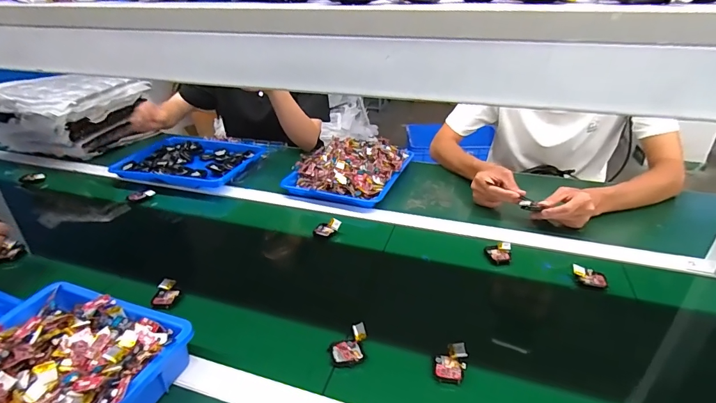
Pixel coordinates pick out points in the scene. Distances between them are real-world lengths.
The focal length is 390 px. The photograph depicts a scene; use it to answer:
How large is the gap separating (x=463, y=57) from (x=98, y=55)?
335 millimetres

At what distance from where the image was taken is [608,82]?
22.7 centimetres

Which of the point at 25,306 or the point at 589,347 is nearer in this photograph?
the point at 25,306

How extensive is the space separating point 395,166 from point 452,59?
2.220 feet

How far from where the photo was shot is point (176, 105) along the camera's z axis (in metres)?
1.142

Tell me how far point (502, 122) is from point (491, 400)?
737mm

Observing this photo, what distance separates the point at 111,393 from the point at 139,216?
100.6 cm

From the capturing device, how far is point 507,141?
1.022m

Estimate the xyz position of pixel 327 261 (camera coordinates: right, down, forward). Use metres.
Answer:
(-0.104, 0.206, 1.316)

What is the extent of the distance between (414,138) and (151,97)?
133.3 cm

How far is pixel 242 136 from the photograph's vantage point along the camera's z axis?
1.212 m

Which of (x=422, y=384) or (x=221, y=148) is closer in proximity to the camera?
(x=422, y=384)

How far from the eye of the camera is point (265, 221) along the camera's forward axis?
1.012 metres

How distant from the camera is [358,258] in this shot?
1.322 meters

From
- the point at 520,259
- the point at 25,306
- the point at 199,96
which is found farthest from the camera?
the point at 199,96

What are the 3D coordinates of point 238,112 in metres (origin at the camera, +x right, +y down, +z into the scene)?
(-0.358, -0.264, 1.153)

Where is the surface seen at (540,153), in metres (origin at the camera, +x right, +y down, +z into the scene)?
(0.469, -0.122, 0.992)

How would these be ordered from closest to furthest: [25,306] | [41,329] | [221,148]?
[41,329]
[25,306]
[221,148]

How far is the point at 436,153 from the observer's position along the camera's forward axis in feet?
3.361

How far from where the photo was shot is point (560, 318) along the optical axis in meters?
1.122

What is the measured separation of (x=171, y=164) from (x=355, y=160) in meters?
0.451

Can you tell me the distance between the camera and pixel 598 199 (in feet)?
2.465
